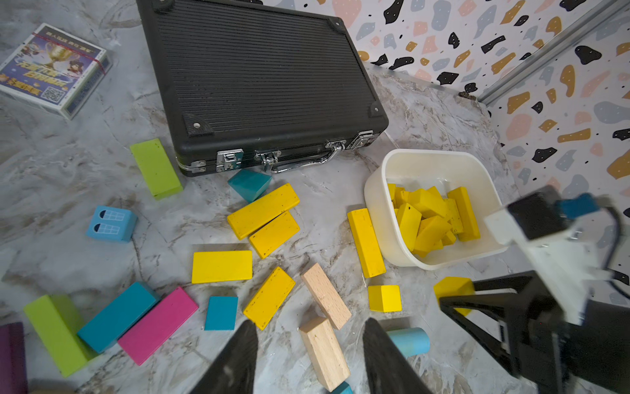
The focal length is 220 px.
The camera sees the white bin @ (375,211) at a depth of 316 mm.
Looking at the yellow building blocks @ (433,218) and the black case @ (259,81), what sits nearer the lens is the black case.
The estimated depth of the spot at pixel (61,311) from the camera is 177 mm.
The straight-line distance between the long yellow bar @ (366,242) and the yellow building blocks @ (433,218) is 104 mm.
